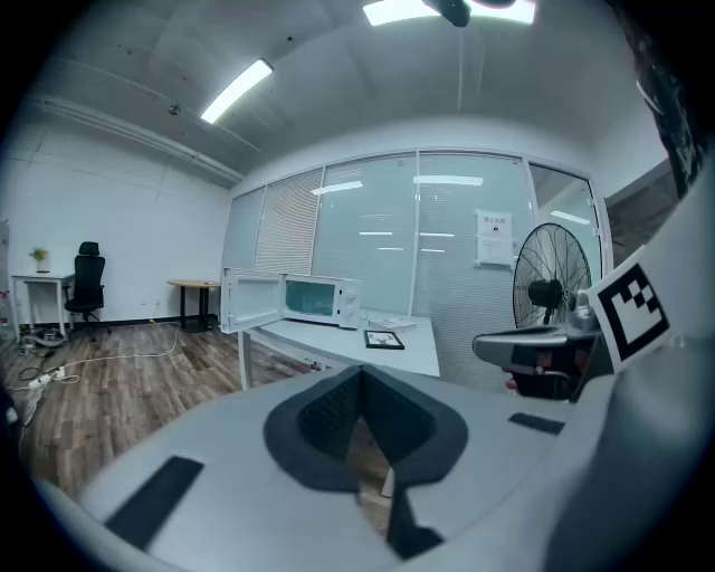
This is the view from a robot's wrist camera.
What's the distance between the surface at (450,189) and the surface at (245,245)?
A) 9 ft B) 5 ft
A
So which is further, the surface at (341,441) or the surface at (450,189)?
A) the surface at (450,189) B) the surface at (341,441)
A
How far from the camera would you say the surface at (245,245) is?
A) 8 ft B) 5 ft
A
the depth at the surface at (235,351)?
A) 13 ft B) 20 ft C) 9 ft D) 6 ft
D
Which one's nearer, the surface at (304,188) or the surface at (451,169)?
A) the surface at (304,188) B) the surface at (451,169)
B
